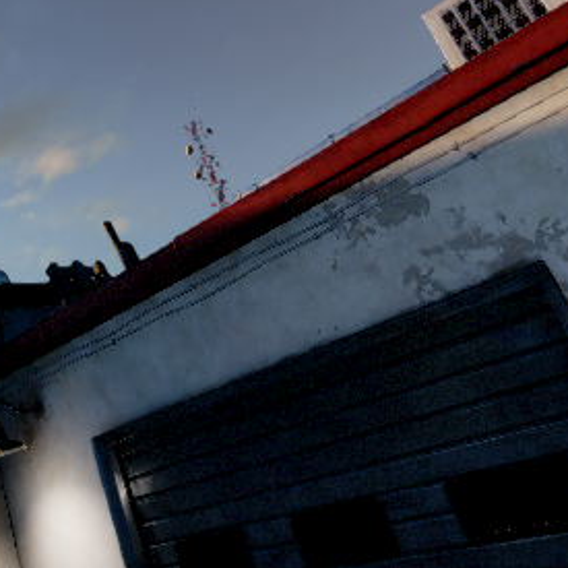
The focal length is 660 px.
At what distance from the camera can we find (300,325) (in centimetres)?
436

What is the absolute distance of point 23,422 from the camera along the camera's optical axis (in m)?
5.88

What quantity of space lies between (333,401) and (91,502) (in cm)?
233

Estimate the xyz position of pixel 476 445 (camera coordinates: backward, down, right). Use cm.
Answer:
(-406, 83, 97)

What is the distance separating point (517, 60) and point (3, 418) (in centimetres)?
514

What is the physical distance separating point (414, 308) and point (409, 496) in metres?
1.11

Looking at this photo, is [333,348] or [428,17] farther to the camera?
[428,17]

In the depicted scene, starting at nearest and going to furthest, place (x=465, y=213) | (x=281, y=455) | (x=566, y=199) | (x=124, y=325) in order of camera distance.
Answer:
1. (x=566, y=199)
2. (x=465, y=213)
3. (x=281, y=455)
4. (x=124, y=325)

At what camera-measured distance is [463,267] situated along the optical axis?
3.84 meters

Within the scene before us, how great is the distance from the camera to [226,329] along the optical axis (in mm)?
4659

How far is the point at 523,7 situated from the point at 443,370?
2.38 metres

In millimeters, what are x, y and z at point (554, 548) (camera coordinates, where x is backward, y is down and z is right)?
(-3904, 1271, 1268)

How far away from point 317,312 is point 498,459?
1.20 m

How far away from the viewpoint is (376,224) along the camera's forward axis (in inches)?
160

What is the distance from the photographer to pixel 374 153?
3.97 meters

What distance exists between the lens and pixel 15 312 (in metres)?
6.86

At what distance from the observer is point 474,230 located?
12.5 feet

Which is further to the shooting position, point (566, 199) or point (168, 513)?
point (168, 513)

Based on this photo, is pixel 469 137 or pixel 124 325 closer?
pixel 469 137

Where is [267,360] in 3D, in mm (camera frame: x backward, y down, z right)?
(-4503, 476, -149)

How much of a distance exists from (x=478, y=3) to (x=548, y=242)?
1956 millimetres

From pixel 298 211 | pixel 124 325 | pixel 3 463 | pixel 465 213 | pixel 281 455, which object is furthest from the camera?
pixel 3 463

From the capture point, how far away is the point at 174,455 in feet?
17.0
